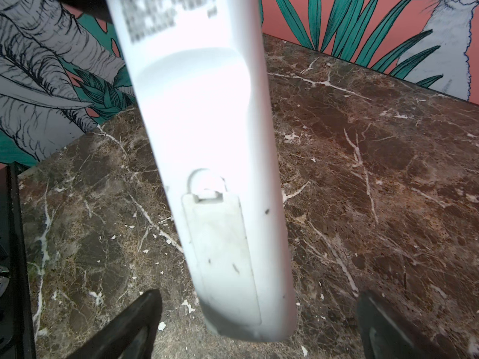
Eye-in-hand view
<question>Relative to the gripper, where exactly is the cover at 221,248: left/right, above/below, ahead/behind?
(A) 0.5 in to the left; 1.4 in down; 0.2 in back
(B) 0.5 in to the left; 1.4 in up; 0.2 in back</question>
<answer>B</answer>
